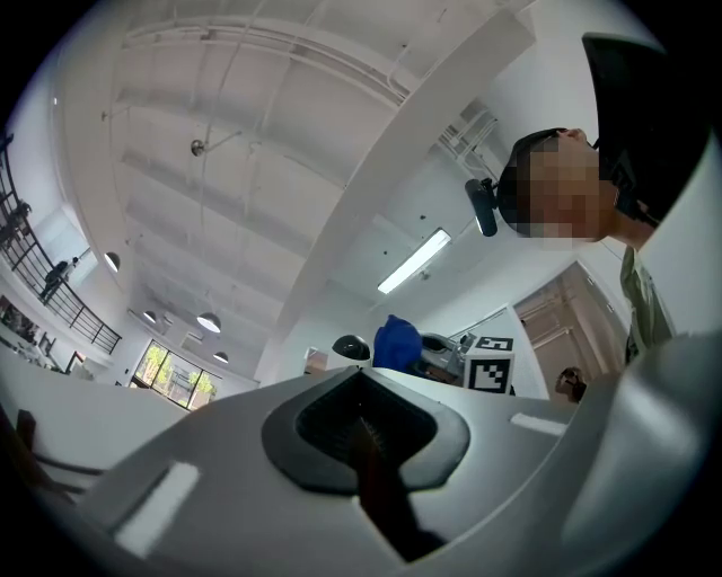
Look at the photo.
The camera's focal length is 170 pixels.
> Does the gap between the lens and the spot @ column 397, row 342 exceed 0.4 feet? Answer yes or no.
yes
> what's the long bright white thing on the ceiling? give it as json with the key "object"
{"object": "ceiling light"}
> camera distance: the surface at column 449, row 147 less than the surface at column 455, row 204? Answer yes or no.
yes
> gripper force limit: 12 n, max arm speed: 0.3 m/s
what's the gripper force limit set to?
12 n
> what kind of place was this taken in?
it's a bright indoor space with a high white ceiling, hanging lamps and a railing up on one side.
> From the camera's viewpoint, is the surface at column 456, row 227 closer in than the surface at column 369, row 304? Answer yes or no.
yes
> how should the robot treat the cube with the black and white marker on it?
grip it gently, keep the marker uncovered
